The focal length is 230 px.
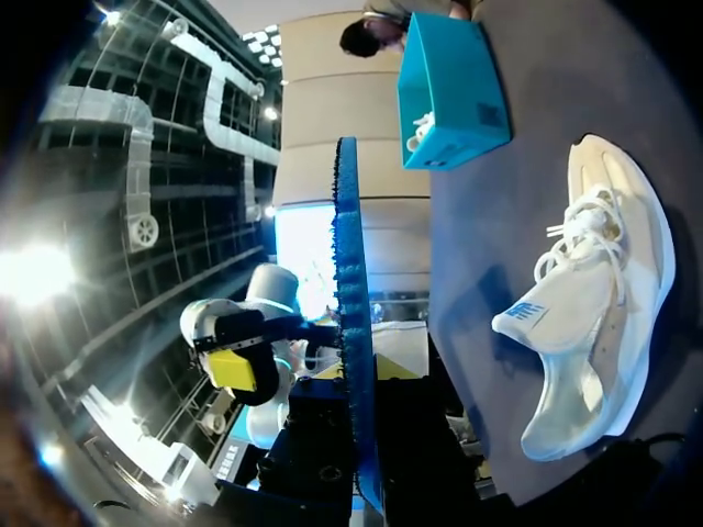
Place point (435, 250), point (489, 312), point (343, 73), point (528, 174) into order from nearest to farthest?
point (528, 174) → point (489, 312) → point (435, 250) → point (343, 73)

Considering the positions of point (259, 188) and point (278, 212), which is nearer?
point (278, 212)

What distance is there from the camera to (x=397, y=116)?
184.3 centimetres

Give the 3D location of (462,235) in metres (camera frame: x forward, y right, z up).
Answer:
(0.579, 0.256, 0.092)

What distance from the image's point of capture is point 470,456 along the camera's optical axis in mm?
1403

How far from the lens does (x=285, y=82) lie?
1.76 metres

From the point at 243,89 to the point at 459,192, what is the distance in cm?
720.6

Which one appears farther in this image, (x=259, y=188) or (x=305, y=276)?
(x=259, y=188)

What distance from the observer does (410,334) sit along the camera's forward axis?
1.06 metres

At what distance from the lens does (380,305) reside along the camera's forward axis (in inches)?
90.94

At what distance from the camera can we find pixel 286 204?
1925 mm

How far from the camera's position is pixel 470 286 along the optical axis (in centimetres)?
54.1

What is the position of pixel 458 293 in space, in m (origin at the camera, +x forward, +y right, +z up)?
(0.625, 0.261, -0.068)

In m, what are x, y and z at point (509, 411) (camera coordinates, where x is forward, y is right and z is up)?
(0.307, 0.260, -0.259)

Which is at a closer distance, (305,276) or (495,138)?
(495,138)

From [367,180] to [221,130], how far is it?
5.07 meters

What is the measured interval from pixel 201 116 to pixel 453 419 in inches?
282.46

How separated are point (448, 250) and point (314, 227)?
140.1 centimetres

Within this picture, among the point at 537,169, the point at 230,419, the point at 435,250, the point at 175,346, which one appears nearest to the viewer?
the point at 537,169

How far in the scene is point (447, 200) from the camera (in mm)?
677

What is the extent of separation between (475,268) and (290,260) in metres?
1.69

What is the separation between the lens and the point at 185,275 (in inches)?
173.46

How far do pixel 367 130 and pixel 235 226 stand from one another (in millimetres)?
5361
